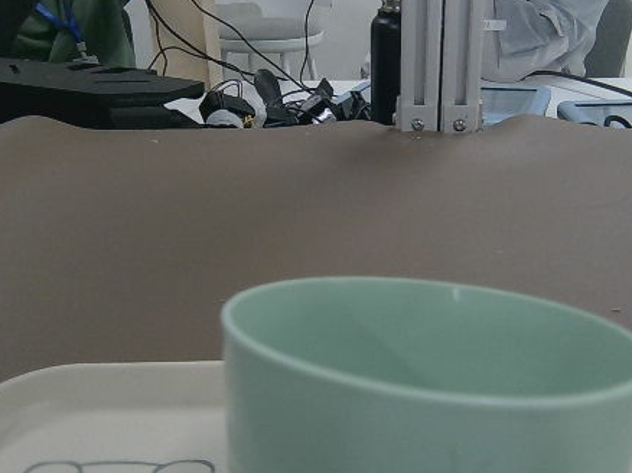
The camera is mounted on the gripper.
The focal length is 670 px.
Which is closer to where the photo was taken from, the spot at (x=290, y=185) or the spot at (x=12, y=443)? the spot at (x=12, y=443)
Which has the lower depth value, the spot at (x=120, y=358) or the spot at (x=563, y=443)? the spot at (x=563, y=443)
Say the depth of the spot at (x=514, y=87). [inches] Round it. 39 in
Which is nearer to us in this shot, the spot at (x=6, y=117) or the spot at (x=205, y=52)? the spot at (x=6, y=117)
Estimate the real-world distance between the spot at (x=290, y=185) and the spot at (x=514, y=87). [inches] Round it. 26 in
